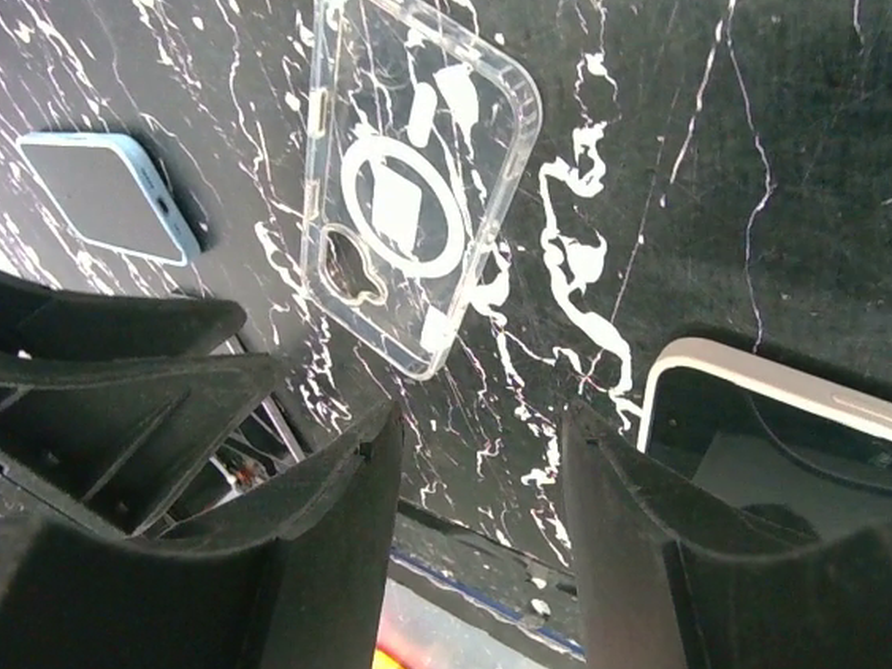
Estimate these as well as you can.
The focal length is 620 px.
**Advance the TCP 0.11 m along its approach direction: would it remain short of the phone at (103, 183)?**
Yes

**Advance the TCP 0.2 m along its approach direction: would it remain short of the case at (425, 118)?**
No

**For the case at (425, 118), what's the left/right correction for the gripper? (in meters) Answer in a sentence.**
It's 0.018 m to the left.

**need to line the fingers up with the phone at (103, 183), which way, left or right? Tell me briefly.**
Confirmed: left.

